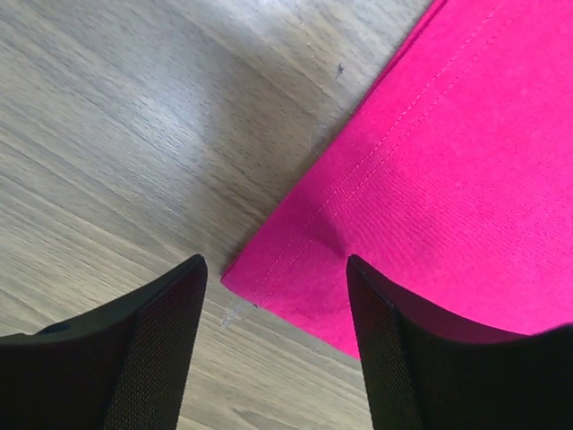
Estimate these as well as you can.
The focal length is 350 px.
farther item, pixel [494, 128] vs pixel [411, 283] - pixel [411, 283]
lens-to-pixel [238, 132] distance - 5 inches
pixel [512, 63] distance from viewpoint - 5 inches
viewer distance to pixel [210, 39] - 5 inches
